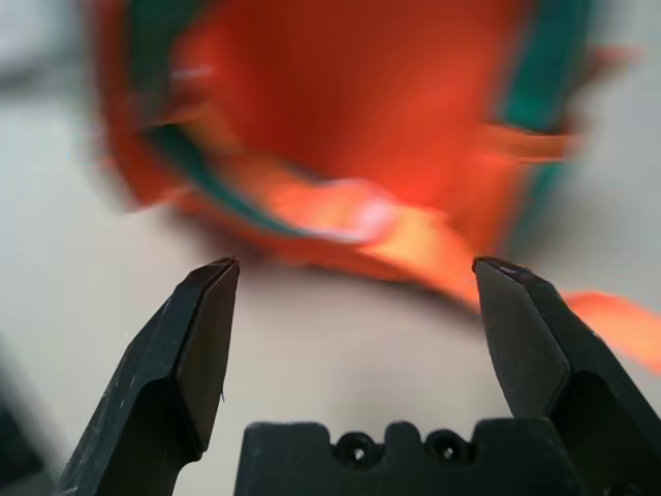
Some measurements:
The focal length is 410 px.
In terms of distance to the camera, which is greater: the spot at [381, 211] or the spot at [243, 309]?

spot at [243, 309]

What depth would a depth sensor at the camera report for the spot at [441, 261], in cm? No need to be exact. Just the number.

23

Can you tell how far the spot at [205, 231] is from the camera, in cm? No need to be exact. Just the number.

30

Straight-line distance, the spot at [534, 433] to the spot at [205, 231], in cm? No need to be exact. Just the number.

27

Is the spot at [607, 476] in front of the spot at [465, 78], as seen from the camera?

Yes

How far from the spot at [465, 78] is the spot at [243, 309], in cm? No need to be exact. Just the number.

18

